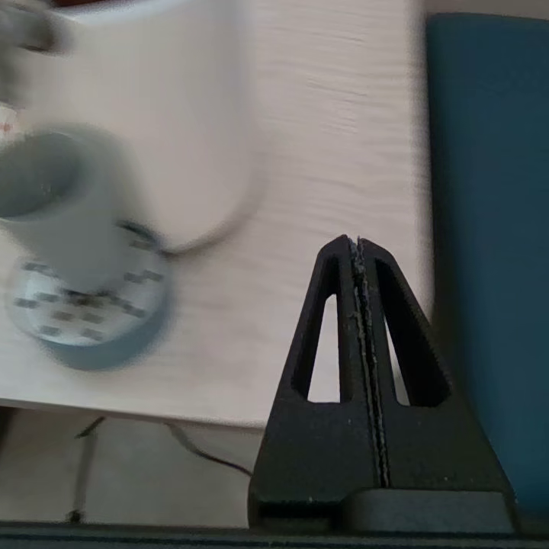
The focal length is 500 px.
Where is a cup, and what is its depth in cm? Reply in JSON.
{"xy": [43, 189], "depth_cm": 35.2}
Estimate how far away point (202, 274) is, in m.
0.45
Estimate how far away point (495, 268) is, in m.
0.80
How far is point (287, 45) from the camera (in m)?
0.64
